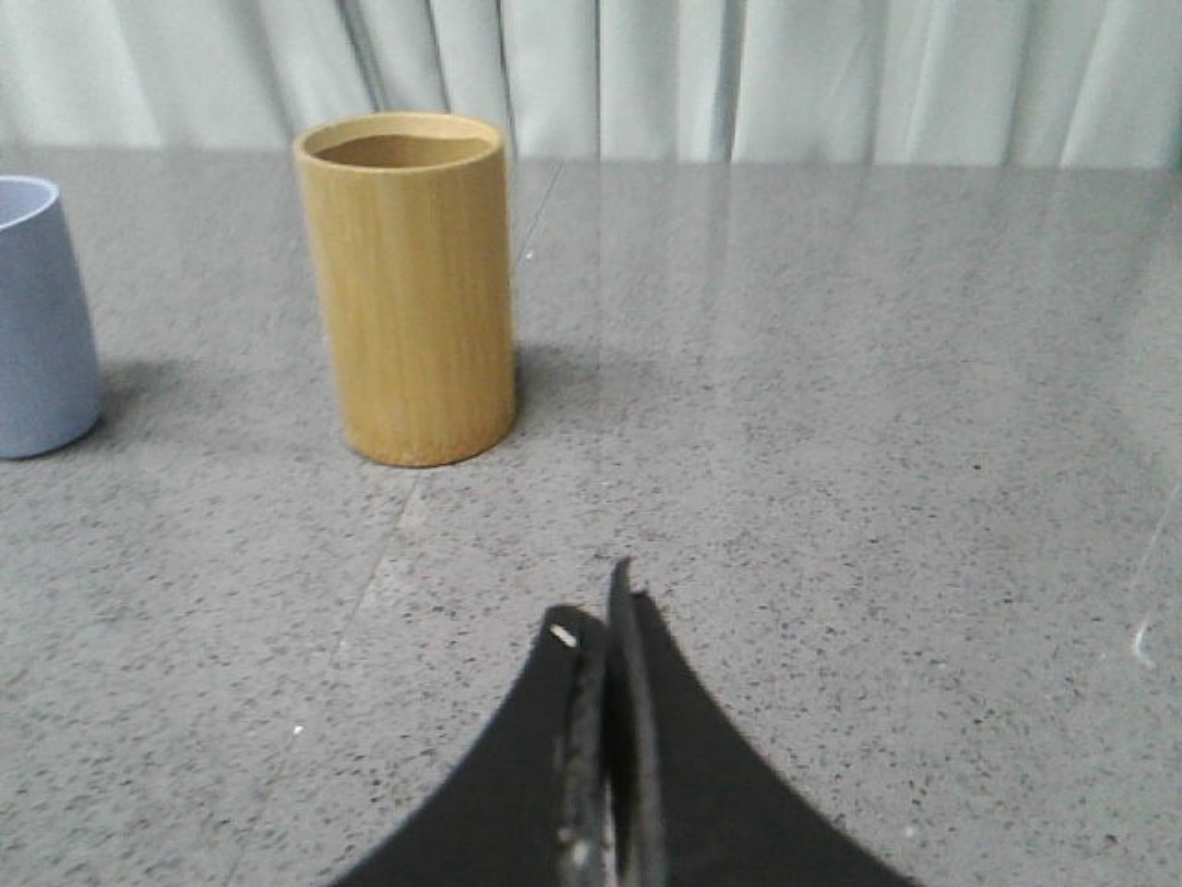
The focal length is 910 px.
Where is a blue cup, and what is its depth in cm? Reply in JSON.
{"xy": [47, 337], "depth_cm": 38.3}
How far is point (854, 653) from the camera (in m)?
0.300
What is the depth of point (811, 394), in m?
0.441
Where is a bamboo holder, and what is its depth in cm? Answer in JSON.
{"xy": [403, 189], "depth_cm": 32.7}
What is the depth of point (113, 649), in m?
0.308
